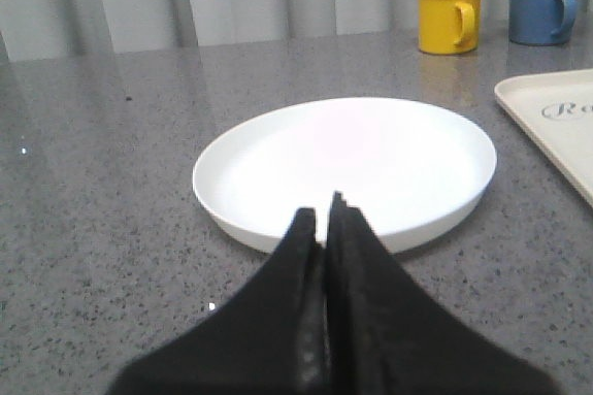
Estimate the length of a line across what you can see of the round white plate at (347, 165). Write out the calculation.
Physical span ≈ 17.1 cm
Opposite edges: (192, 175), (493, 175)
Span in the image = 493 - 192 = 301 px
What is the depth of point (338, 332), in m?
0.09
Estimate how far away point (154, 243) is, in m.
0.28
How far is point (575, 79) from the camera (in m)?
0.43
